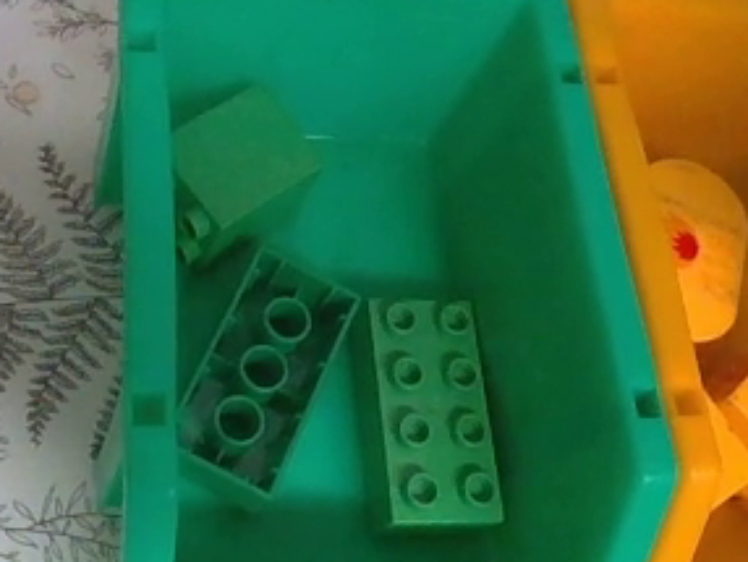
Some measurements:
Q1. If a lidar swept both from the same distance, which of the green brick near x=281, y=330 or the green rectangular plastic bin near x=427, y=74 would it hit with more beams?
A1. the green rectangular plastic bin

Q2. In a smallest-to-largest lineup, would putting the green brick near x=281, y=330 before the green rectangular plastic bin near x=427, y=74 be a mistake?
A2. no

Q3. Using top-left origin pixel coordinates, which of the green brick near x=281, y=330 or the green lego near x=427, y=445 has the minimum vertical coordinate?
A3. the green brick

Q4. Which way would a fan aimed from the green lego near x=427, y=445 at the green brick near x=281, y=330 push the air, left or right as seen by the camera?
A4. left

